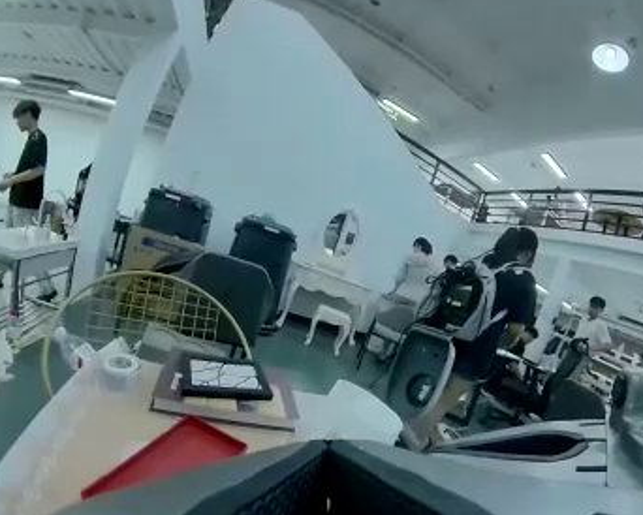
Query: More than 710 cm between the camera and the spot at pixel <307, 318>?
A: No
B: Yes
Result: A: No
Query: More than 530 cm between the camera and the spot at pixel <267, 115>?
A: No
B: Yes
Result: A: No
Query: More than 300 cm between the camera and the spot at pixel <260, 292>?
A: No
B: Yes
Result: A: No
Query: More than 600 cm between the camera and the spot at pixel <168, 166>?
A: Yes
B: No
Result: B: No
Query: More than 500 cm between the camera and the spot at pixel <322, 365>?
A: Yes
B: No
Result: B: No
Query: More than 800 cm between the camera and the spot at pixel <331, 96>?
A: Yes
B: No
Result: B: No
Query: Say the depth of the spot at pixel <190, 418>.
A: 35 cm
B: 10 cm
C: 5 cm
D: 18 cm
Result: A: 35 cm
Query: Can you measure the spot at pixel <267, 115> to the spot at pixel <322, 365>?
A: 267 cm
B: 123 cm
C: 181 cm
D: 84 cm
Result: A: 267 cm
